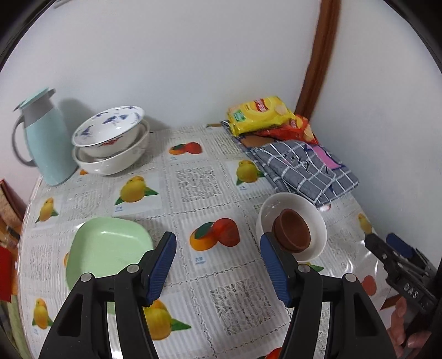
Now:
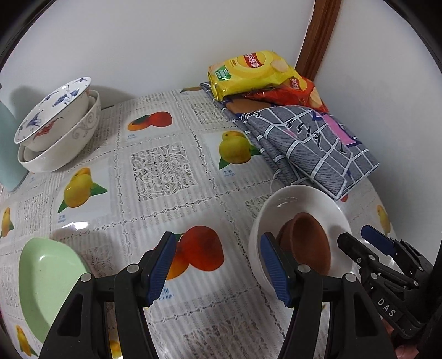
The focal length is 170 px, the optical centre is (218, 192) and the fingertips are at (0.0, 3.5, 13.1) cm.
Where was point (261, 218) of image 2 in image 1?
[261, 214]
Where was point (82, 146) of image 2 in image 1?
[135, 160]
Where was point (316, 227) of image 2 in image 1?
[299, 219]
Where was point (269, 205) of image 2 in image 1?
[266, 205]
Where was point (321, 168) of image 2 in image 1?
[305, 184]
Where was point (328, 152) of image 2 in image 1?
[314, 174]
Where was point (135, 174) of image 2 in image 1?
[179, 185]
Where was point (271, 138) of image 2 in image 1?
[271, 165]
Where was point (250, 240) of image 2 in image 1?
[256, 229]
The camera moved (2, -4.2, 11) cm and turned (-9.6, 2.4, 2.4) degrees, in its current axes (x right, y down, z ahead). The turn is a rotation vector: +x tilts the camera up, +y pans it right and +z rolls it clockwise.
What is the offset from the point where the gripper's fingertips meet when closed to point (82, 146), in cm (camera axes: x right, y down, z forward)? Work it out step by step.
Same point in image 1: (135, 160)
Lens distortion: too large to triangulate
Depth ≈ 19.7 cm
Right of the camera ≈ -21.3 cm
Down from the camera ≈ -7.3 cm
From the fingertips = (right, down, depth) - fingertips = (-21.3, -7.3, 19.7) - (0.0, 3.5, 13.1) = (-21.3, -10.8, 6.6) cm
Between the fingers? no
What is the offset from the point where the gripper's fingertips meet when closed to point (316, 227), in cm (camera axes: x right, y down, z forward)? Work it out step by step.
Same point in image 1: (299, 219)
Lens distortion: noticeable, but triangulation still works here
With the camera's turn undone = (299, 219) rotated by (9.6, -2.4, -2.4) degrees = (290, 187)
Disparity in y = 187 - 227 = -40 px
Pixels from centre = 187 - 192 = -5 px
Depth = (focal length × move down - pixels from centre × move ahead) / disparity = (170 × (-4.2) - (-5) × 11) / (-40) = (-714 - (-55)) / (-40) = -659 / (-40) = 16.5 cm
Right of the camera ≈ 11.1 cm
Down from the camera ≈ 3.9 cm
From the fingertips = (right, down, depth) - fingertips = (11.1, 3.9, 16.5) - (0.0, 3.5, 13.1) = (11.1, 0.4, 3.4) cm
Between the fingers? no
